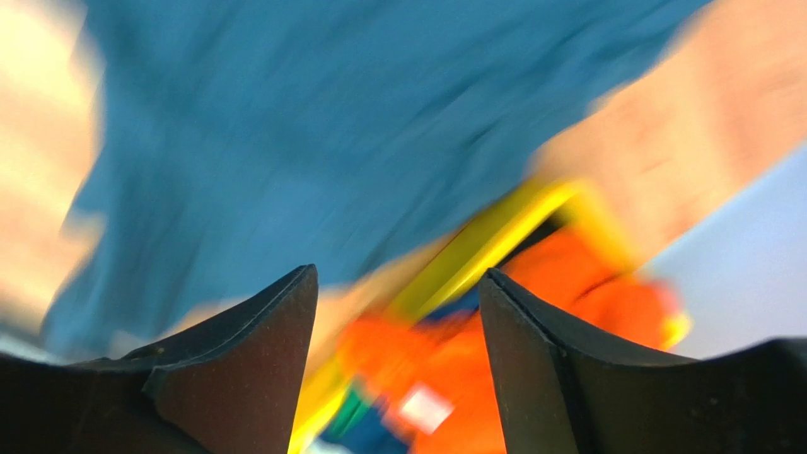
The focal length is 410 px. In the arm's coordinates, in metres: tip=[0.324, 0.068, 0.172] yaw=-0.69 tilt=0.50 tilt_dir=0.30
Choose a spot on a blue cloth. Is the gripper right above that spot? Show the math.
Blue cloth: at (323, 125)
Going straight down, the gripper lands at: (333, 153)
Offset right in the picture ≈ -0.005 m
Offset up in the picture ≈ 0.020 m
Picture right, in the arm's axes = (cos(yaw), sin(yaw)) = (cos(-0.69), sin(-0.69)) = (0.771, -0.637)
Picture up, in the arm's axes = (-sin(yaw), cos(yaw)) = (0.637, 0.771)
Move = offset right × picture right + offset up × picture up = -0.005 × (0.771, -0.637) + 0.020 × (0.637, 0.771) = (0.009, 0.019) m
Target = tip + move = (0.324, 0.068) + (0.009, 0.019) = (0.333, 0.087) m
Length of the move = √(0.009² + 0.019²) = 0.021 m
Lined up (within 0.02 m)? 0.021 ≥ 0.02, so no
